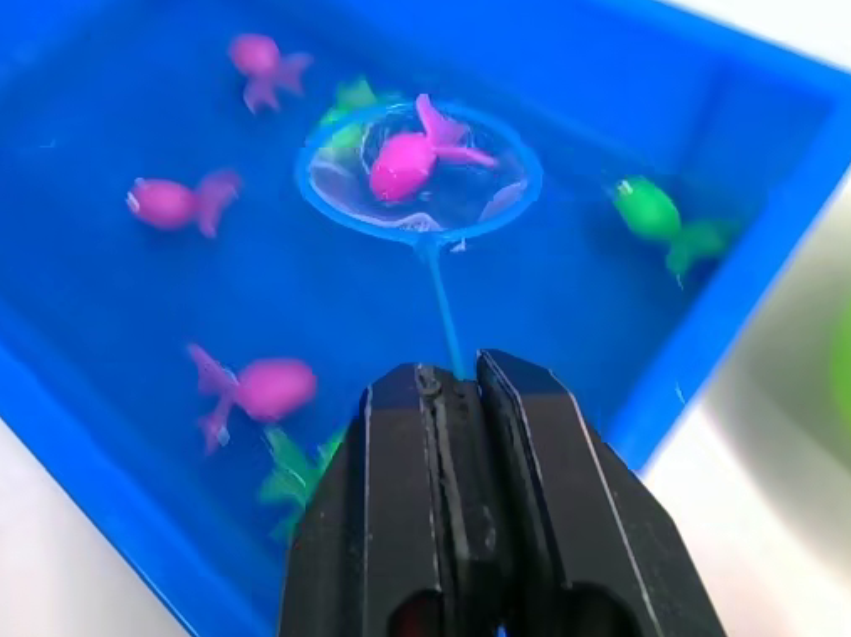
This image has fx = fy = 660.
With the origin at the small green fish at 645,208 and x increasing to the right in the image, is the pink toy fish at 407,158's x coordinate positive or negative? negative
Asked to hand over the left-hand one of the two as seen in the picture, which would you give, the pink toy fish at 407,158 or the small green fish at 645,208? the pink toy fish
